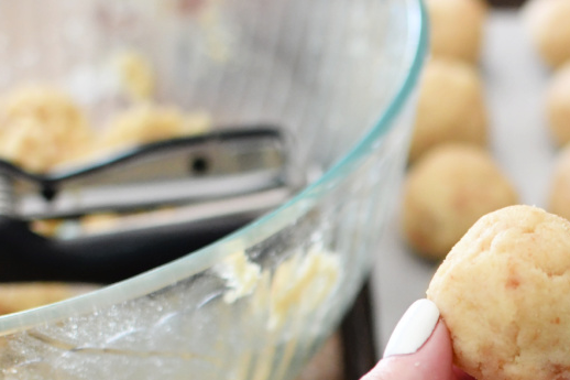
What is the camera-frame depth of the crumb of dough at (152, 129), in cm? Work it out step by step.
Opposite edges: (94, 145), (211, 117)
True size parallel to the image plane ≈ 3.1 cm
Apparent size = √((211 − 94)² + (145 − 117)²) = 120 px
Focal length ≈ 1950 px
Depth = focal length × true size ÷ apparent size = 1950 × 3.1 ÷ 120 = 50.4 cm
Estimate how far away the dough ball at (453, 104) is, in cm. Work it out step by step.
Opposite edges: (431, 59), (431, 149)
True size parallel to the image plane ≈ 2.5 cm
Apparent size = 149 − 59 = 90 px
Depth = focal length × true size ÷ apparent size = 1950 × 2.5 ÷ 90 = 54.2 cm
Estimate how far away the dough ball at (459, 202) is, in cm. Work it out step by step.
Opposite edges: (401, 234), (496, 162)
True size parallel to the image plane ≈ 3.1 cm
Apparent size = √((496 − 401)² + (234 − 162)²) = 119 px
Depth = focal length × true size ÷ apparent size = 1950 × 3.1 ÷ 119 = 50.8 cm
